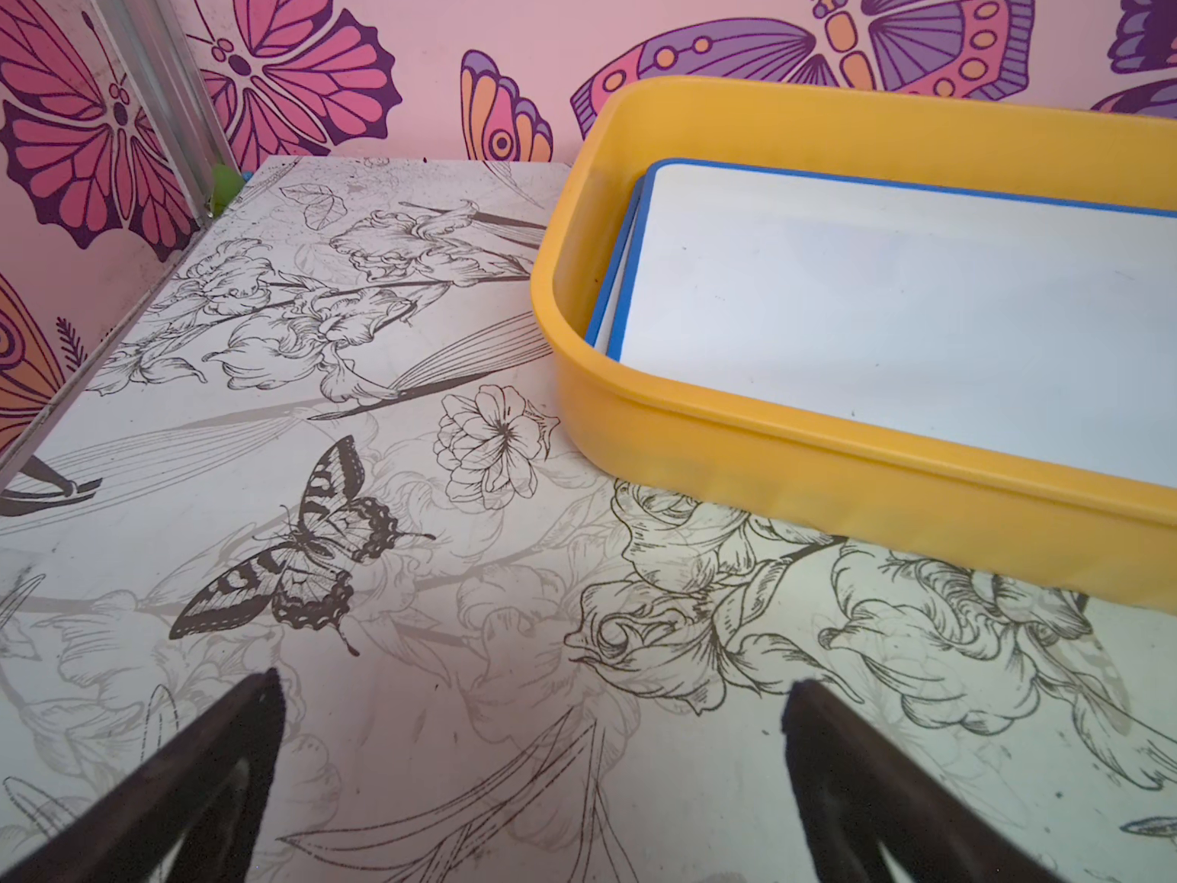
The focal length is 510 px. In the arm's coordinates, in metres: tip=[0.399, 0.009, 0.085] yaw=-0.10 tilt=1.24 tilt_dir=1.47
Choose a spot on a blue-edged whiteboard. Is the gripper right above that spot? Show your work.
Blue-edged whiteboard: at (1074, 335)
Spot straight below the gripper: (537, 790)
Gap right in the image ≈ 0.229 m
Gap up in the image ≈ 0.144 m
Image right, in the arm's axes = (cos(yaw), sin(yaw)) = (cos(-0.10), sin(-0.10)) = (0.995, -0.100)
Image up, in the arm's axes = (-sin(yaw), cos(yaw)) = (0.100, 0.995)
Move = gap right × image right + gap up × image up = 0.229 × (0.995, -0.100) + 0.144 × (0.100, 0.995) = (0.242, 0.120) m
Goal = tip + move = (0.399, 0.009) + (0.242, 0.120) = (0.641, 0.129) m
Length of the move = √(0.242² + 0.120²) = 0.270 m
Lined up (within 0.02 m)? 0.270 ≥ 0.02, so no
